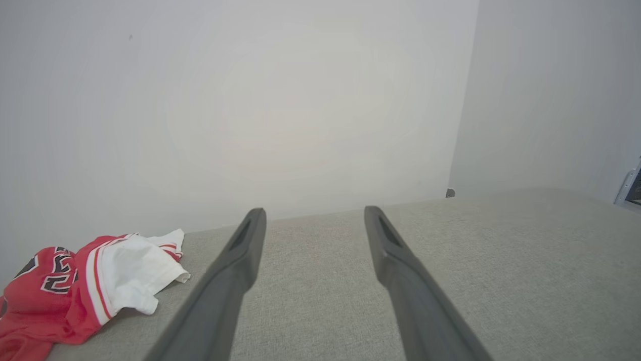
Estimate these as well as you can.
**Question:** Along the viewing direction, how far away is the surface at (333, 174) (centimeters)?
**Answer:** Estimated at 66.5 cm.

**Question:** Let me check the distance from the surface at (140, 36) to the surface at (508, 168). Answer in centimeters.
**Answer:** Somewhere around 104.6 cm.

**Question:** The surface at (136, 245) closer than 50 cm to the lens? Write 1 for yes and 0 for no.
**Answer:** 1

